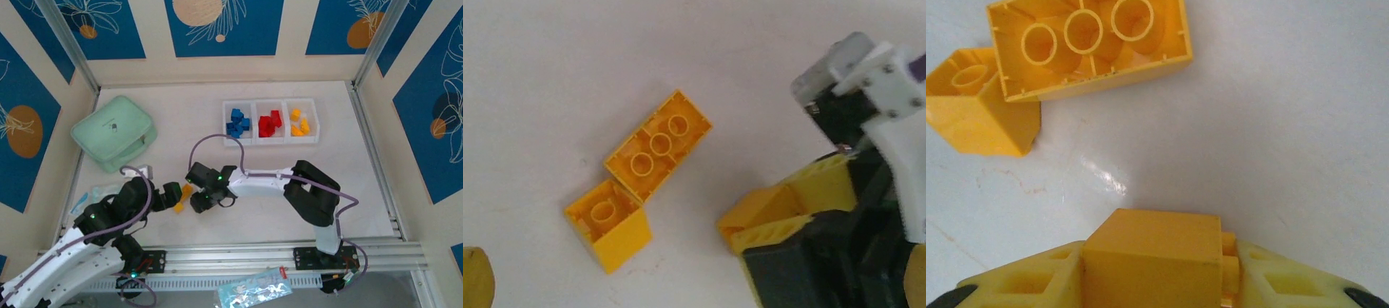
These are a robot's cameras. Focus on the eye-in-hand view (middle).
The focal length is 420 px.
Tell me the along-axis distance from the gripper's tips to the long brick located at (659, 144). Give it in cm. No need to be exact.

14 cm

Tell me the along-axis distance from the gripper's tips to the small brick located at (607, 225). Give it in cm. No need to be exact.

10 cm

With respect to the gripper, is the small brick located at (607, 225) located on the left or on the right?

left

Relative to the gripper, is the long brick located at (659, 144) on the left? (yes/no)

yes

